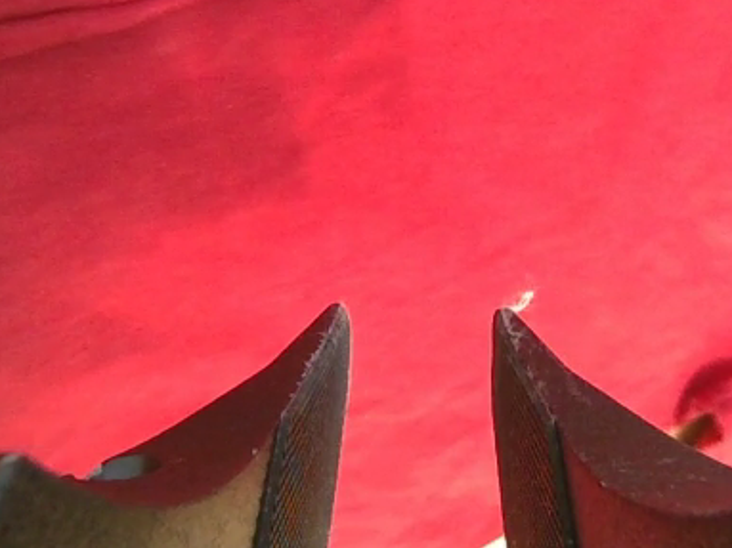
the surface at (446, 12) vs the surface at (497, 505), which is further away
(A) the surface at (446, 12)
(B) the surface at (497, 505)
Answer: (B) the surface at (497, 505)
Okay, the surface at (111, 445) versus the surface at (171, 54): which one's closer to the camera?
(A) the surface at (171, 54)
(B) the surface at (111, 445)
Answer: (A) the surface at (171, 54)
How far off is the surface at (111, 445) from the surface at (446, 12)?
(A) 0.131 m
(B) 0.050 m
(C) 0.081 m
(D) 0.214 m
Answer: (A) 0.131 m
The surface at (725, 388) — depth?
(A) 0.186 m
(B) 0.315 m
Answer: (B) 0.315 m
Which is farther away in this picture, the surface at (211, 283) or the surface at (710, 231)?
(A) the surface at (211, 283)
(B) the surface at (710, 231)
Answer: (B) the surface at (710, 231)
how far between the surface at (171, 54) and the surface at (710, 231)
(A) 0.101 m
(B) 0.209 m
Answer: (B) 0.209 m
